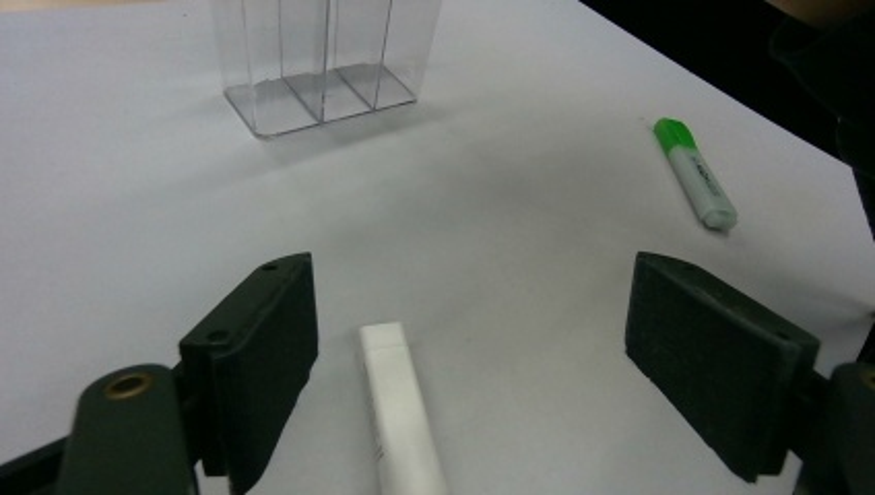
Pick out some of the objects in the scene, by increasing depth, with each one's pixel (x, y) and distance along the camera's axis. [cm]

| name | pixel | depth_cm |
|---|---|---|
| white rectangular stick | [407, 454] | 16.0 |
| clear plastic organizer | [287, 64] | 24.9 |
| green highlighter | [710, 205] | 31.8 |

